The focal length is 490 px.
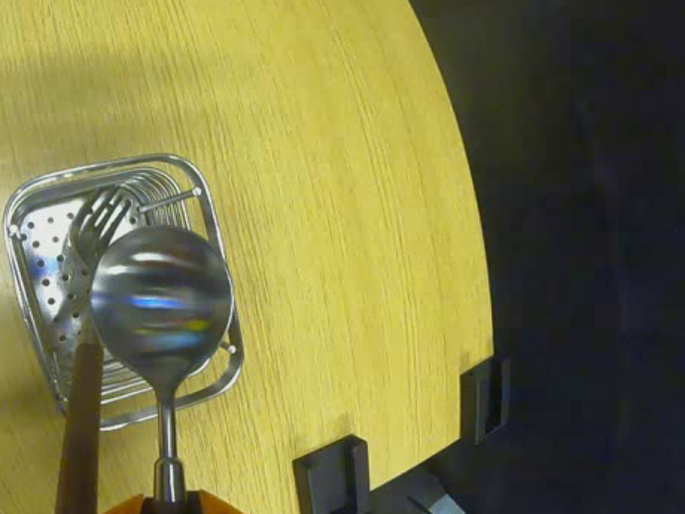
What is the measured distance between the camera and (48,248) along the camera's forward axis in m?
0.217

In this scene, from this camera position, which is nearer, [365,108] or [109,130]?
[109,130]

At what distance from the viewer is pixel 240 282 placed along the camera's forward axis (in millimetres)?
297

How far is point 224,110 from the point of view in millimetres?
299

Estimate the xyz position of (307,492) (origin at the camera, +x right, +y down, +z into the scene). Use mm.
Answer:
(-14, 189, 311)

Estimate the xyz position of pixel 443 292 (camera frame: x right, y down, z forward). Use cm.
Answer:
(8.7, 3.2, 41.1)

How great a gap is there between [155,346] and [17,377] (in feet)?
0.484

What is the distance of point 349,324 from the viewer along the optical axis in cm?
34.8

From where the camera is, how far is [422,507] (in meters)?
1.508

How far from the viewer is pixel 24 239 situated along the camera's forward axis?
0.212 m

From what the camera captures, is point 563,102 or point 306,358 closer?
point 306,358

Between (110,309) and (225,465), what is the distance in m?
0.210

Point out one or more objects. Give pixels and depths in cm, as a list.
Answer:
- spoon (161,310): 13.3 cm

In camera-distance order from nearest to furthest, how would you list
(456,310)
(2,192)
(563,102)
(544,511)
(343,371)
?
(2,192) → (343,371) → (456,310) → (563,102) → (544,511)

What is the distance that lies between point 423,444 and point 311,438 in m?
0.131

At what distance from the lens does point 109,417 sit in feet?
0.792

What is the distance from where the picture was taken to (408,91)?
40.4cm

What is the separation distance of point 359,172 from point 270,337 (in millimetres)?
153
